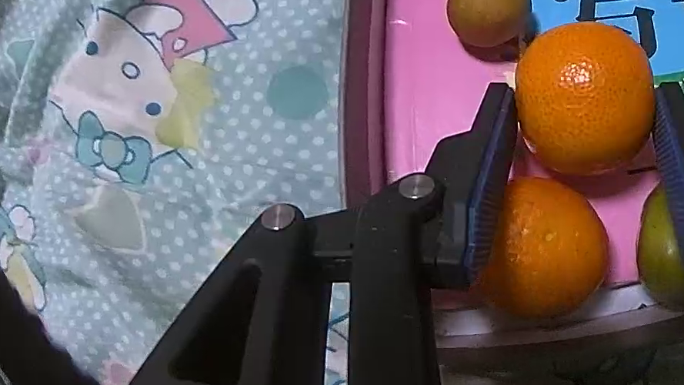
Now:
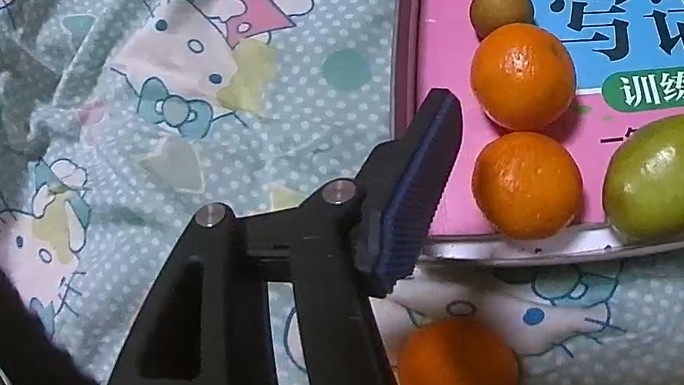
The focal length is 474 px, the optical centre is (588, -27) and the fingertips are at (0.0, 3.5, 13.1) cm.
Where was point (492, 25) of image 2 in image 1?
[478, 24]
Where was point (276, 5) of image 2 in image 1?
[215, 13]
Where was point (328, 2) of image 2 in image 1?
[275, 6]
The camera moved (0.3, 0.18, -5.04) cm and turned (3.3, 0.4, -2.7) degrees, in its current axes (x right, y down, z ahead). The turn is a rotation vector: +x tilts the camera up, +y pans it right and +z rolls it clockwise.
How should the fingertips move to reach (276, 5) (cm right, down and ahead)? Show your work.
Same point in image 1: (215, 13)
Lens distortion: too large to triangulate
Depth by eye ~ 18.6 cm
Right of the camera ~ -14.5 cm
Down from the camera ~ 1.5 cm
Offset = (right, down, depth) - fingertips = (-14.5, 1.5, 18.6) - (0.0, 3.5, 13.1) = (-14.5, -2.0, 5.5) cm
Between the fingers? no
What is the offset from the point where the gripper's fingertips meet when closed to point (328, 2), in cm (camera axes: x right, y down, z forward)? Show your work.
Same point in image 1: (275, 6)
Lens distortion: too large to triangulate
Depth by eye ~ 19.5 cm
Right of the camera ~ -12.0 cm
Down from the camera ~ 1.3 cm
Offset = (right, down, depth) - fingertips = (-12.0, 1.3, 19.5) - (0.0, 3.5, 13.1) = (-12.0, -2.2, 6.4) cm
Between the fingers? no
